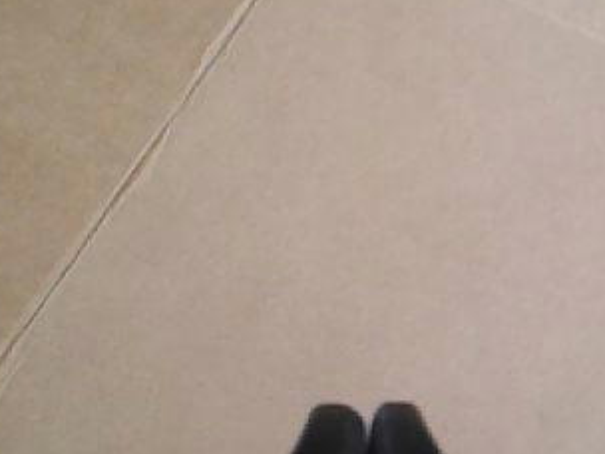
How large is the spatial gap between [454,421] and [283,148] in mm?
113

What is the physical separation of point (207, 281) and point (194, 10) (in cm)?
10.7

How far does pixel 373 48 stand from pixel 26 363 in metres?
0.167

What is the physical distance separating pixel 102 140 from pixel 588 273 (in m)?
0.178

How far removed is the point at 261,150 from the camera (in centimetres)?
35.3

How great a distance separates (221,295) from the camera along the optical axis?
1.092 ft

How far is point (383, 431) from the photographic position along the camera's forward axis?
0.356 feet

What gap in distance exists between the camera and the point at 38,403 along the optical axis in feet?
1.041

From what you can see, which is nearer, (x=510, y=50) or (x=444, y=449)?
(x=444, y=449)

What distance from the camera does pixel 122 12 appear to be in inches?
14.58

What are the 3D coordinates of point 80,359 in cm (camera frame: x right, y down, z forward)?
(-7.1, 4.3, 32.3)

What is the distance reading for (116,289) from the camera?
33.2cm

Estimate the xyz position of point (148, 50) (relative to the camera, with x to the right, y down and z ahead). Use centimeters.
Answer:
(-5.7, -6.5, 36.5)

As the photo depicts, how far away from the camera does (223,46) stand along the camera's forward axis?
1.207 feet

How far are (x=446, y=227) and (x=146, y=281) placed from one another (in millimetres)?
106

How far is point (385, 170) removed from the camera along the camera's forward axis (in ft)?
1.157

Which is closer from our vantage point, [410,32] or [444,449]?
[444,449]

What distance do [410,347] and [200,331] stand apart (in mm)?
71

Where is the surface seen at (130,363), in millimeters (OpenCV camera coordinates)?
(-56, 44, 323)

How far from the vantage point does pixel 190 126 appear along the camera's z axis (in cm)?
35.5
